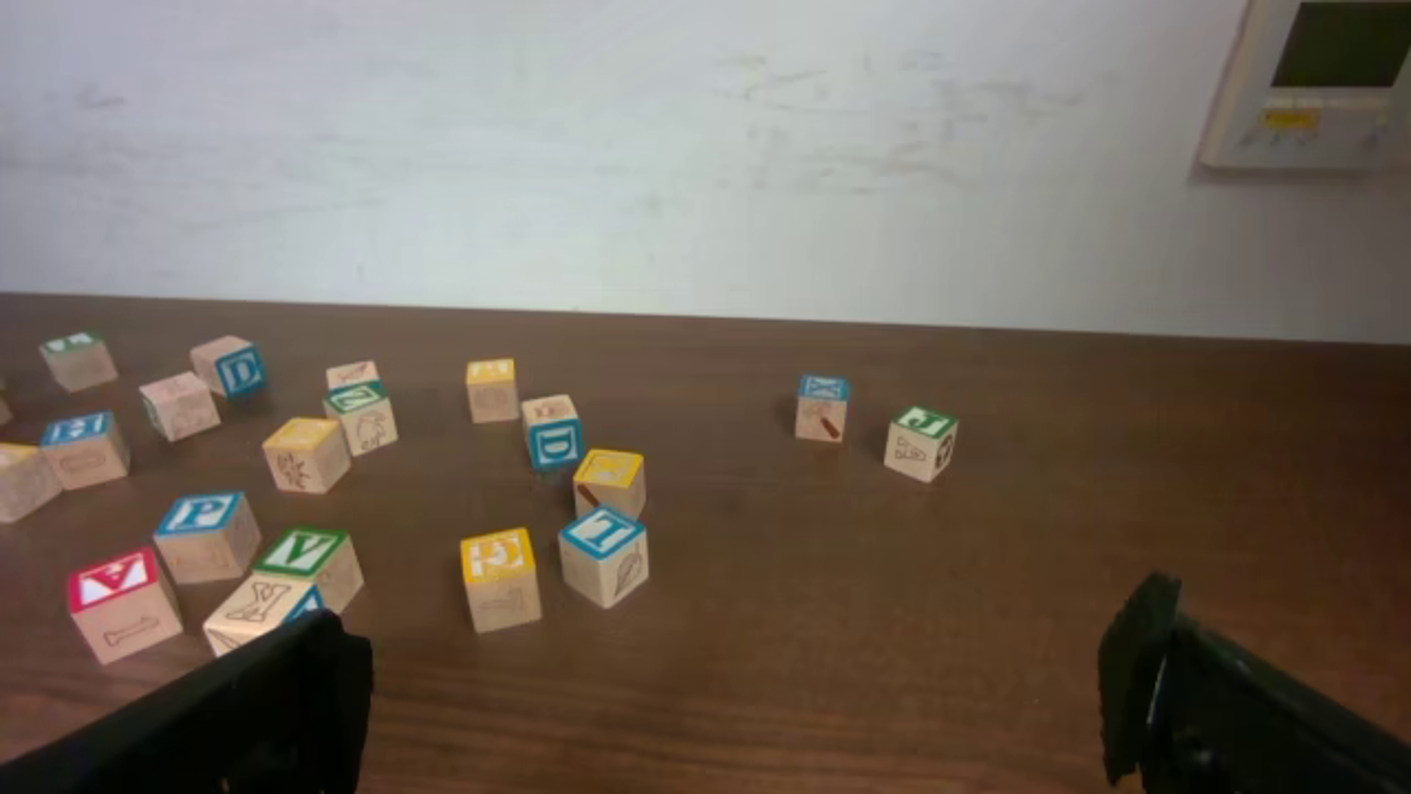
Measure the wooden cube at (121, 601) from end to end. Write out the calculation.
Physical size: about 4.1 cm
Endpoints: (105, 562), (140, 648)
Apparent size = sqrt((140 - 105)^2 + (648 - 562)^2) = 93 px
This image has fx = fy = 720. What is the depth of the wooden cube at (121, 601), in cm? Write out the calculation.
Depth = focal length * physical size / apparent size = 720 * 4.1 / 93 = 31.7 cm
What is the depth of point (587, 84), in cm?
55.5
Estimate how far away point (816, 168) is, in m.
0.573
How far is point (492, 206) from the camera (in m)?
0.608
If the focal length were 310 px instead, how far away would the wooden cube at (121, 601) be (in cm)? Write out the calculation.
Depth = focal length * physical size / apparent size = 310 * 4.1 / 93 = 13.7 cm
